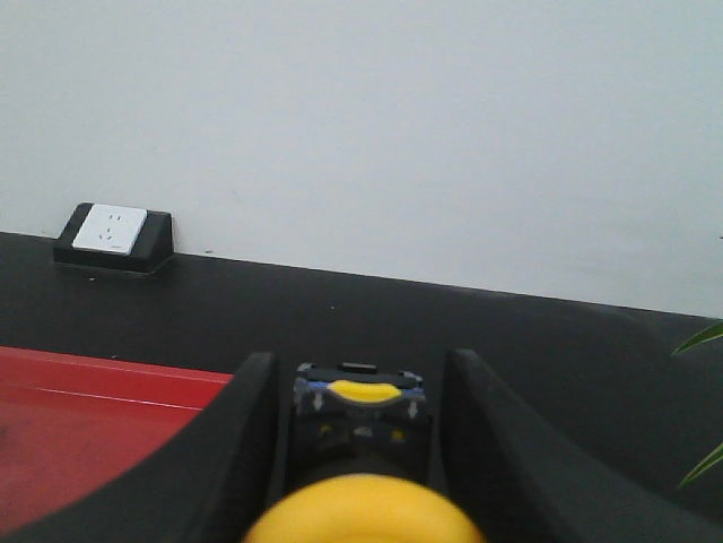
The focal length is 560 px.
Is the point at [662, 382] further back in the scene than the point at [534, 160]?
No.
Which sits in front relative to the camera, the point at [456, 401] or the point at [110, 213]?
The point at [456, 401].
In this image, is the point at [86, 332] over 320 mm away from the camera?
Yes.
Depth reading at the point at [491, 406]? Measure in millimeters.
93 mm.
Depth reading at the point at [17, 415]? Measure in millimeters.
526 mm.
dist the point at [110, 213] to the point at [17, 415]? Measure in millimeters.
415 mm.
